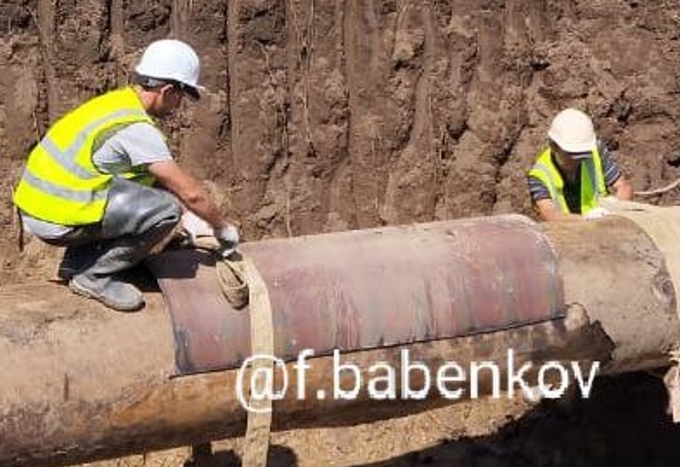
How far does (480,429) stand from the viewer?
7020mm

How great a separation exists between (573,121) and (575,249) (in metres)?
1.02

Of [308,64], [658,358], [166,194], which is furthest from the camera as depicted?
[308,64]

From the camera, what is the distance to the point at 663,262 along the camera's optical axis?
218 inches

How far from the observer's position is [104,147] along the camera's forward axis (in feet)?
15.1

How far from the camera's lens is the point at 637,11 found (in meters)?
7.05

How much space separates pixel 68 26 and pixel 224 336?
228 centimetres

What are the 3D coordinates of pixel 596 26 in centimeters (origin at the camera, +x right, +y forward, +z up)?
(149, 710, 120)

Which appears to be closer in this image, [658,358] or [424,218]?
[658,358]

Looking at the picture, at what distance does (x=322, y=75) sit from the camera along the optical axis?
675 centimetres

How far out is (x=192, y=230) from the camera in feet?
16.3

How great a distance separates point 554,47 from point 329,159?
1.48 m

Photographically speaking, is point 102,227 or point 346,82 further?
point 346,82

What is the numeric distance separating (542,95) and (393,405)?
105 inches

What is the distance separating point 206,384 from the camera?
4774 mm

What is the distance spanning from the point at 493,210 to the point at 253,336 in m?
2.83

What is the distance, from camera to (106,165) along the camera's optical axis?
183 inches

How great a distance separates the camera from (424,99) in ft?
23.0

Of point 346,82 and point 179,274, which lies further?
point 346,82

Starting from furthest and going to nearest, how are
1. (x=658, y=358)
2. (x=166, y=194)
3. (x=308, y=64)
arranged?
(x=308, y=64), (x=658, y=358), (x=166, y=194)

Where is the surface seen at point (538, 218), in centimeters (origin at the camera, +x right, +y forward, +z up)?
(107, 662, 8)

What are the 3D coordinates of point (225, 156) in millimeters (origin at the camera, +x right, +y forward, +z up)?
(-620, 6719, 419)

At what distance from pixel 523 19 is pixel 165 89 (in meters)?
2.96
